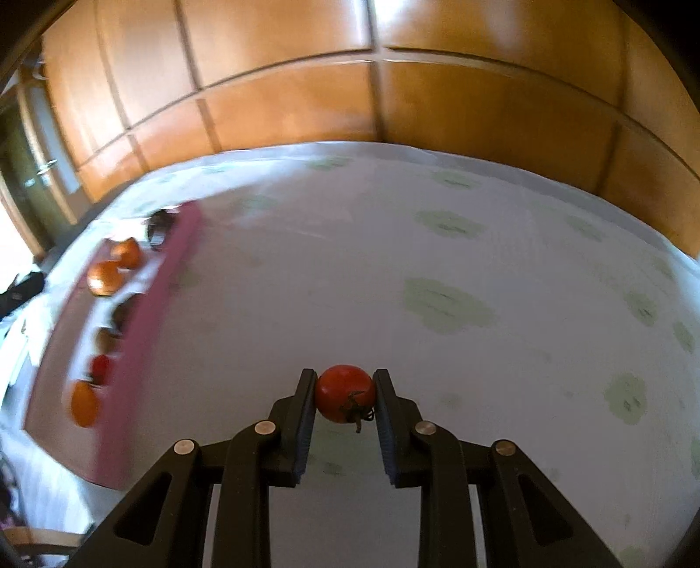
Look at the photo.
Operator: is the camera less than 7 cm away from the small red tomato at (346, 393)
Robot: No.
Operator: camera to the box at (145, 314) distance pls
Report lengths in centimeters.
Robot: 17.1 cm.
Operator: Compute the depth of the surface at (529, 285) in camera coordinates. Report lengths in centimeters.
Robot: 17.9 cm.
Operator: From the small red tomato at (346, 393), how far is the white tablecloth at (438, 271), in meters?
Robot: 0.133 m.
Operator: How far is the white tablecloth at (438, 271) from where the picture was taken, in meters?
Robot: 0.197 m.
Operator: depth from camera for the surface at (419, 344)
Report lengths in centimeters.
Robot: 16.1 cm.
